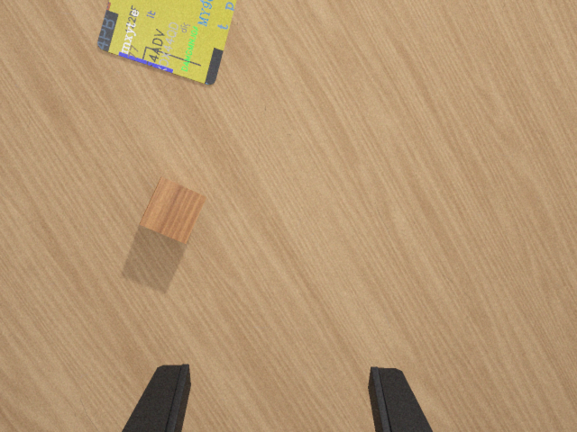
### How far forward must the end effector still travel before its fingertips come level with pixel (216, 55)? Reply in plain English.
The approach-axis offset between the TCP and pixel (216, 55) is 0.153m.

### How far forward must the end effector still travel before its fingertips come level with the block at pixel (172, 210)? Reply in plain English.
The approach-axis offset between the TCP and the block at pixel (172, 210) is 0.102m.

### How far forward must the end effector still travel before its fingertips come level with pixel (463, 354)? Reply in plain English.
The approach-axis offset between the TCP and pixel (463, 354) is 0.114m.

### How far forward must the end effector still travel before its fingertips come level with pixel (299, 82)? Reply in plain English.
The approach-axis offset between the TCP and pixel (299, 82) is 0.160m.

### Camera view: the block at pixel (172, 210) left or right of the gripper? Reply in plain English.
To bring the tool in line with the block at pixel (172, 210), nudge it left.

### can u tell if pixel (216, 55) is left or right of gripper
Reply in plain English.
To center on pixel (216, 55), the arm must translate left.

